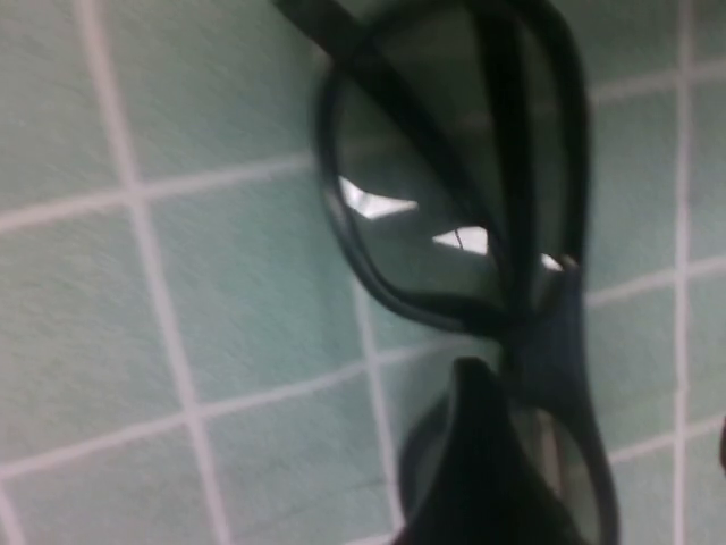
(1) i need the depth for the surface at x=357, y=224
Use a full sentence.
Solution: In camera coordinates, the surface at x=357, y=224 has a depth of 14.7 centimetres.
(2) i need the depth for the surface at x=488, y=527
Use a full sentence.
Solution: In camera coordinates, the surface at x=488, y=527 has a depth of 6.9 centimetres.
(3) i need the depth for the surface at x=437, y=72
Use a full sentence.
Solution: In camera coordinates, the surface at x=437, y=72 has a depth of 14.2 centimetres.
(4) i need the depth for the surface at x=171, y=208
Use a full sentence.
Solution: In camera coordinates, the surface at x=171, y=208 has a depth of 13.5 centimetres.
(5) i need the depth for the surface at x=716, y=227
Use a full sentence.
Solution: In camera coordinates, the surface at x=716, y=227 has a depth of 17.4 centimetres.
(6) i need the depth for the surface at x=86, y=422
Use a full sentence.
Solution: In camera coordinates, the surface at x=86, y=422 has a depth of 14.2 centimetres.
